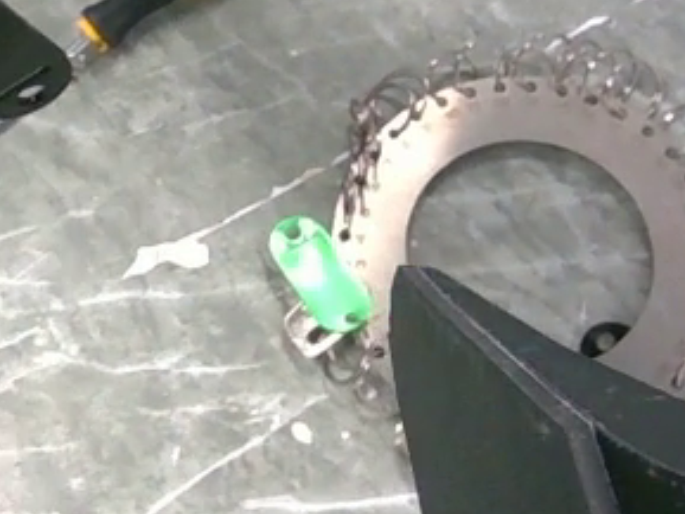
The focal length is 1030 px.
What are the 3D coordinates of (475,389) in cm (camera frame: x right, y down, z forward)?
(1.3, 1.4, 11.3)

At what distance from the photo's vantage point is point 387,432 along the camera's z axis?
0.380m

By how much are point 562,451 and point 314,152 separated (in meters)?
0.324

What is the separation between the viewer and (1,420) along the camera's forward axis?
38.2 cm

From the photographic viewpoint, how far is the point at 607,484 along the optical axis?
0.083 meters

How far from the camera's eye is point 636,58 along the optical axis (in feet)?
1.362

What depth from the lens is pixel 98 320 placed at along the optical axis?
39.2 cm

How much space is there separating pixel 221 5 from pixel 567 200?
0.521ft

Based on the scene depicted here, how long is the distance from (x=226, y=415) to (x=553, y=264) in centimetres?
13.2

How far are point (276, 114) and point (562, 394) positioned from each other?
32.5cm

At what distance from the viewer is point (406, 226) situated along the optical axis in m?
0.395

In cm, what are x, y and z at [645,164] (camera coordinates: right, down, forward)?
(10.9, -3.5, 40.0)

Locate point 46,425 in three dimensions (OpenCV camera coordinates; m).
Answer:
(-0.112, 0.064, 0.382)

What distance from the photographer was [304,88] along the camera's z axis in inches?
16.35

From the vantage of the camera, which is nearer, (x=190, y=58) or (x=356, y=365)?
(x=356, y=365)

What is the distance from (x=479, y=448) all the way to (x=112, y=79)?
1.107 feet

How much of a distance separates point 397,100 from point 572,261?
0.090 metres

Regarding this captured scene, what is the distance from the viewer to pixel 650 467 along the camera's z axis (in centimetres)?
7.8

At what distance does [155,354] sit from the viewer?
1.272 ft
